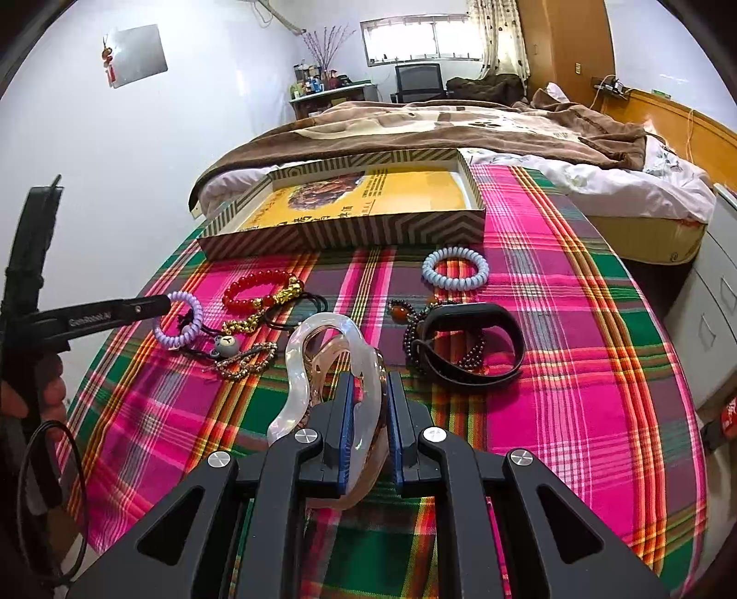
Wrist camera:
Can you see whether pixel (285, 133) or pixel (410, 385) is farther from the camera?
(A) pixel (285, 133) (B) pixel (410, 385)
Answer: A
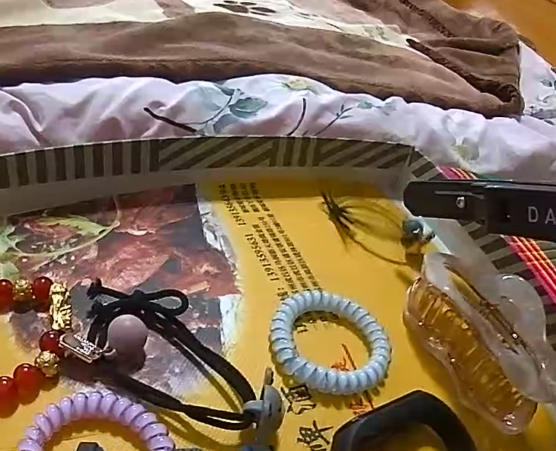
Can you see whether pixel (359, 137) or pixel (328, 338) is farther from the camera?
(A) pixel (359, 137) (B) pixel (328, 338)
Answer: A
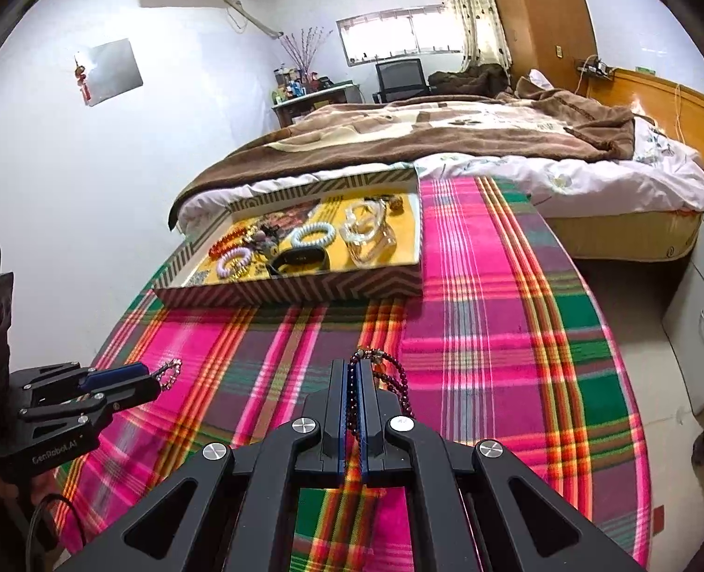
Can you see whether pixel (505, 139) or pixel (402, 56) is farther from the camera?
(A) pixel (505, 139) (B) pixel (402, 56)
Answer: B
